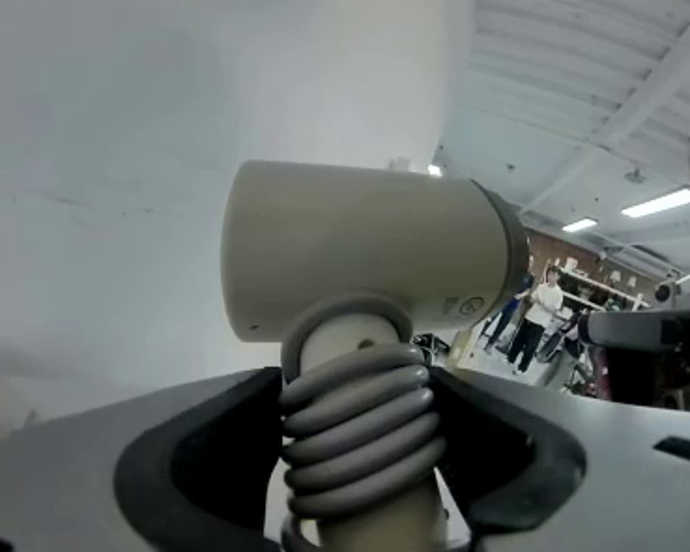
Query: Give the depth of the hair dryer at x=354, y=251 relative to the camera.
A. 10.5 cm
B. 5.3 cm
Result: A. 10.5 cm
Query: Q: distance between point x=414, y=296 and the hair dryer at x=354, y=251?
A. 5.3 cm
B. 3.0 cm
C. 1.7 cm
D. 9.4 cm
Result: B. 3.0 cm
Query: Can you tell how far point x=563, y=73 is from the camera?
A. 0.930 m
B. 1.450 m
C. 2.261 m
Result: B. 1.450 m
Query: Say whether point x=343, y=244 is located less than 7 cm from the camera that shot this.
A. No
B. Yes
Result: A. No
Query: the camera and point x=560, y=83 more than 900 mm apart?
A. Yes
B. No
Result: A. Yes
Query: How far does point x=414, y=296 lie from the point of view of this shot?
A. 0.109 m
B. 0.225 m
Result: A. 0.109 m
